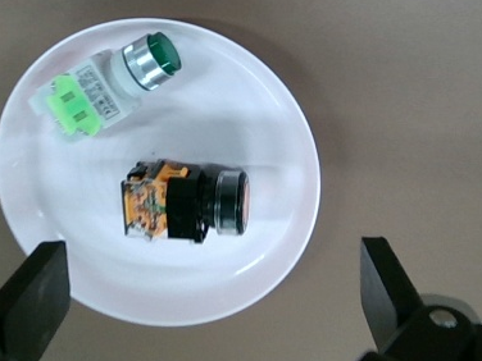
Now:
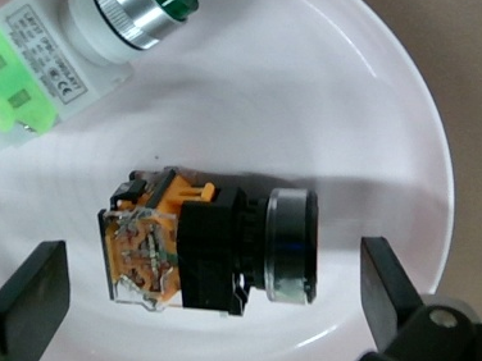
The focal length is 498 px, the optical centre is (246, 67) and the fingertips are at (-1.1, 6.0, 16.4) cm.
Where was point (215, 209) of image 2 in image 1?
[188, 181]
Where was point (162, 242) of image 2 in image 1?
[157, 199]
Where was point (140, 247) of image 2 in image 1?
[144, 202]
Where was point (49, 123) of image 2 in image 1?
[96, 130]
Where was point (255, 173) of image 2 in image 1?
[211, 162]
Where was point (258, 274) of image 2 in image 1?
[211, 218]
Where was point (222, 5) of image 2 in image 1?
[194, 65]
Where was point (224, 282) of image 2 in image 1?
[192, 223]
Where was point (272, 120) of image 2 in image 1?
[222, 132]
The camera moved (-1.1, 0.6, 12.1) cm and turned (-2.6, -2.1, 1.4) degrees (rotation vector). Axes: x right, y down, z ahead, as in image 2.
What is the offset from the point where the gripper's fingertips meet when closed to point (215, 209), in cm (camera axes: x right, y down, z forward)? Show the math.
Match in image 1: (188, 181)
Lens distortion: small
With the camera's turn undone = (188, 181) rotated by (2.6, 2.1, -1.4) degrees = (209, 158)
Parallax in y = 158 - 209 = -51 px
Pixels from centre = 158 - 67 = 91 px
Depth = (focal length × move down - pixels from centre × move ahead) / parallax = (498 × 0.6 - 91 × 12.1) / (-51) = (298.8 - 1101.1) / (-51) = -802.3 / (-51) = 15.7 cm
Right of the camera = (x - centre x) × depth / focal length = (215 - 246) × 15.7 / 498 = -1.0 cm
Down from the camera = (y - centre y) × depth / focal length = (209 - 67) × 15.7 / 498 = 4.5 cm
Offset = (right, down, depth) - fingertips = (-1.0, 4.5, 15.7) - (-1.1, 6.0, 16.4) = (0.1, -1.5, -0.7) cm
Would the fingertips close on that exact spot? maybe
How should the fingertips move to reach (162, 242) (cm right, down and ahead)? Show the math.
Match in image 1: (157, 199)
Lens distortion: small
With the camera's turn undone = (157, 199) rotated by (2.6, 2.1, -1.4) degrees = (180, 176)
Parallax in y = 176 - 242 = -66 px
Pixels from centre = 176 - 67 = 109 px
Depth = (focal length × move down - pixels from centre × move ahead) / parallax = (498 × 0.6 - 109 × 12.1) / (-66) = (298.8 - 1318.9) / (-66) = -1020.1 / (-66) = 15.5 cm
Right of the camera = (x - centre x) × depth / focal length = (162 - 246) × 15.5 / 498 = -2.6 cm
Down from the camera = (y - centre y) × depth / focal length = (242 - 67) × 15.5 / 498 = 5.4 cm
Offset = (right, down, depth) - fingertips = (-2.6, 5.4, 15.5) - (-1.1, 6.0, 16.4) = (-1.5, -0.6, -0.9) cm
Would the fingertips close on that exact spot? yes
